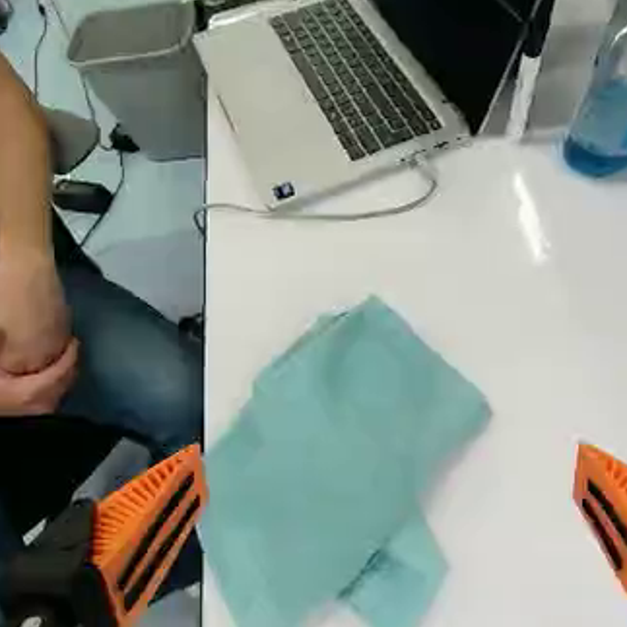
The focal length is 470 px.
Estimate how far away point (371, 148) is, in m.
0.472
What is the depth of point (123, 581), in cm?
12.7
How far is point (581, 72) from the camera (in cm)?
52.2
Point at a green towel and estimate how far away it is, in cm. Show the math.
Pixel: (350, 424)
Edges: (216, 446), (418, 503)
Apparent size = √((418 - 216)² + (503 - 446)²) = 210 px
Physical size ≈ 14.8 cm
Distance = focal length × physical size / apparent size = 470 × 14.8 / 210 = 33.1 cm
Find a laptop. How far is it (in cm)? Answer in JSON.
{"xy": [340, 84], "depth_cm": 51.6}
